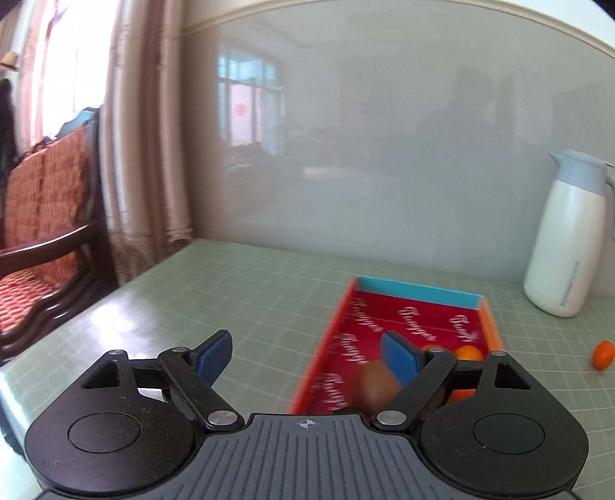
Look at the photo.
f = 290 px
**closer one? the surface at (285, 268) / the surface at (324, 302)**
surface at (324, 302)

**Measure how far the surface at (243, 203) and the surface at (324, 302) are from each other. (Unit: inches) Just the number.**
12.8

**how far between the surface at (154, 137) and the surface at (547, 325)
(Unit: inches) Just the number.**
33.1

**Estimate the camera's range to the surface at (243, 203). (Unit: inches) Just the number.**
24.0

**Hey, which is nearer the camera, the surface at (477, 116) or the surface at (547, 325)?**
surface at (547, 325)

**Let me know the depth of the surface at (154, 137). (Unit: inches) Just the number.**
21.2

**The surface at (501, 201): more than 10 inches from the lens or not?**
yes

